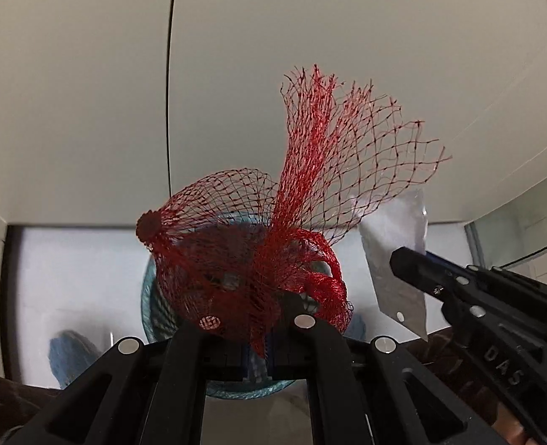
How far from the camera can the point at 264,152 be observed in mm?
306

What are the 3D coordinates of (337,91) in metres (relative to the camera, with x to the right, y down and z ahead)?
(0.063, -0.123, 0.220)

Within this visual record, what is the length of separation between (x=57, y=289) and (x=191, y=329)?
0.625 meters

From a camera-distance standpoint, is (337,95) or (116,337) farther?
(116,337)

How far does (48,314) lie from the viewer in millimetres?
413

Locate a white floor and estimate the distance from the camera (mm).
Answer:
(68, 272), 466 mm

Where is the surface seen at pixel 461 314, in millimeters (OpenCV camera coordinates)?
(77, 38, 79)

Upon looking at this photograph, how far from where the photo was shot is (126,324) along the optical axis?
1.586 ft

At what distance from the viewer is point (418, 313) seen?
0.468ft

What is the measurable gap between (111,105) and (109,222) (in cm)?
32.5

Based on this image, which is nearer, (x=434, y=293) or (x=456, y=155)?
(x=434, y=293)

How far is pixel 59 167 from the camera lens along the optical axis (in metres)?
0.249

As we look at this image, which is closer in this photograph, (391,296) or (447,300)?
(447,300)

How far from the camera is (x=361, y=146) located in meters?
0.315

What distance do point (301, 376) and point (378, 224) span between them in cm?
11.1

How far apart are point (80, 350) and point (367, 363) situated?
58.5 centimetres

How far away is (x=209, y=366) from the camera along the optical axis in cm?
6.6

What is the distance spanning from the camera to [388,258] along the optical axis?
0.151 metres
